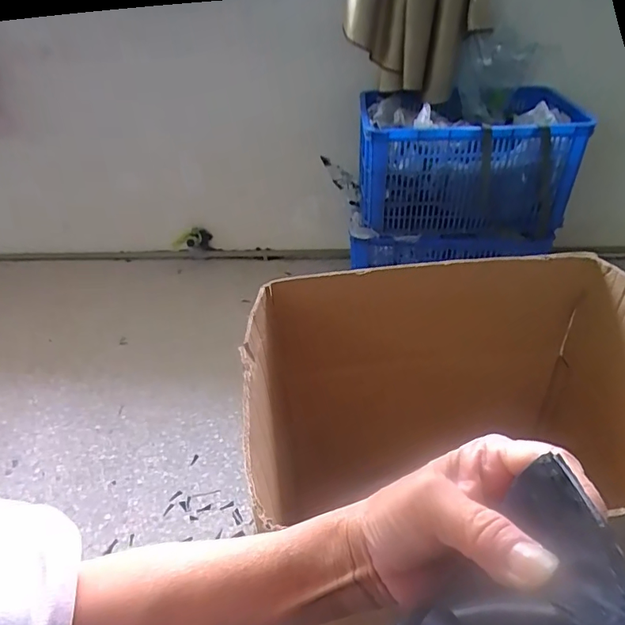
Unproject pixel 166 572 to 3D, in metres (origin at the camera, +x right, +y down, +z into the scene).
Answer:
(-0.079, 0.141, 0.259)

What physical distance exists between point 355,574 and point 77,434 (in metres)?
1.412

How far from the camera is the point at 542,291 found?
0.858 metres

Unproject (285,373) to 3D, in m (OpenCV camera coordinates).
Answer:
(-0.056, 0.126, 0.977)

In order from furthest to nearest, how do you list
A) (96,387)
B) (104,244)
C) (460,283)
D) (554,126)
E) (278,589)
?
(104,244)
(96,387)
(554,126)
(460,283)
(278,589)

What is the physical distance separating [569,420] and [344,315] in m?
0.522

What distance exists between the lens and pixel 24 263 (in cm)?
250.1

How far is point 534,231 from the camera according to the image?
1444 mm

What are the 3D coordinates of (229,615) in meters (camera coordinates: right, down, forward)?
(-0.043, 0.156, 0.245)

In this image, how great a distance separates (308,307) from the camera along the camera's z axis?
865 mm

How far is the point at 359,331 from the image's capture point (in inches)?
36.26

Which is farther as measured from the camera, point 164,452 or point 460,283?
point 164,452

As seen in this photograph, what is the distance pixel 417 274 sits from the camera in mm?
822

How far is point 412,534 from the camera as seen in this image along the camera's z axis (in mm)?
203

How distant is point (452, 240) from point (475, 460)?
1.370 m

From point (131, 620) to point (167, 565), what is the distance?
0.096 feet

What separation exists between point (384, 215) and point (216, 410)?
2.536ft

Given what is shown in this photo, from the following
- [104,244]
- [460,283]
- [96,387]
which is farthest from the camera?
[104,244]

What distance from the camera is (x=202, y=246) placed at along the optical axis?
2.336 meters

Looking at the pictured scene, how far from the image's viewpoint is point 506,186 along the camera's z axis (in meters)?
1.360

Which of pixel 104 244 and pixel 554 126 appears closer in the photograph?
pixel 554 126

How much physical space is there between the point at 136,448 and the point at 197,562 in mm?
1188

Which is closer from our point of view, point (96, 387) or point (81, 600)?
point (81, 600)
